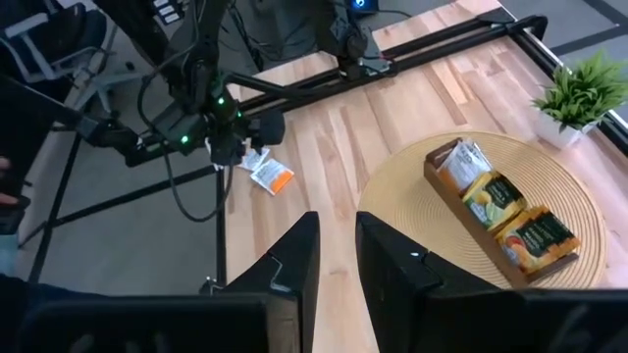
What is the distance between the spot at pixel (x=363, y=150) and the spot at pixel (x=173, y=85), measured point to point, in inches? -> 15.1
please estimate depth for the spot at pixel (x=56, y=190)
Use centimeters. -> 229.2
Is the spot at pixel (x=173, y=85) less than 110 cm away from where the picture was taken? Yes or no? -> yes
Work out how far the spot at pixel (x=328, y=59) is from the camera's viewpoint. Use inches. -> 33.9
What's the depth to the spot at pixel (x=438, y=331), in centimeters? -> 5.7
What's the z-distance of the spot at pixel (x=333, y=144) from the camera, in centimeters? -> 70.8
